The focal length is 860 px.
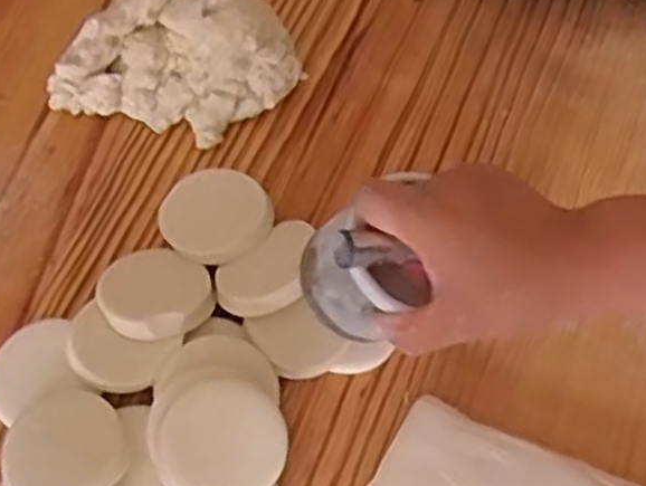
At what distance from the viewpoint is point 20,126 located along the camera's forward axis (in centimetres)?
62.1

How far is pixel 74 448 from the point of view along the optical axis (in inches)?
19.97

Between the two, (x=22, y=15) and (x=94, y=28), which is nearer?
(x=94, y=28)

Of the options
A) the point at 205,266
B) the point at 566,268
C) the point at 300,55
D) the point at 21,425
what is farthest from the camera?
the point at 300,55

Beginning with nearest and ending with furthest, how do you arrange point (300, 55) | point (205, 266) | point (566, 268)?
point (566, 268) < point (205, 266) < point (300, 55)

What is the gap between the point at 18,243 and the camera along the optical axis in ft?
1.939

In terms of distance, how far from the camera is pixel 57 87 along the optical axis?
60.8cm

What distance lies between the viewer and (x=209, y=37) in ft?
1.945

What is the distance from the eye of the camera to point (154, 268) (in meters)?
0.567

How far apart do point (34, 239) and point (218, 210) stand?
0.129 meters

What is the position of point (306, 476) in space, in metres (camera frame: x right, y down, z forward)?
(-0.010, 0.149, 0.545)

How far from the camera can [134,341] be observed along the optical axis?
542mm

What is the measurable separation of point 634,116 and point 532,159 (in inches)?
3.39

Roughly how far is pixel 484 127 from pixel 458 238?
0.865 feet

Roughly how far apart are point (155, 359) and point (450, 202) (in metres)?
0.237

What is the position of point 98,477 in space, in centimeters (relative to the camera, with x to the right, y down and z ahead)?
(-13.2, 13.8, 50.3)

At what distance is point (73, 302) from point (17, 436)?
0.104 metres

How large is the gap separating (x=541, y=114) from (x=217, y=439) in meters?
0.341

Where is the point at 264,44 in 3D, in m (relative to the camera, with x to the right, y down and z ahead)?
(-0.041, -0.138, 0.599)

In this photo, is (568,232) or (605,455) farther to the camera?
(605,455)

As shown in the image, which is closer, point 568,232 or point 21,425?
point 568,232

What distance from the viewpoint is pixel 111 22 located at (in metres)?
0.600

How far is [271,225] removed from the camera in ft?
1.923
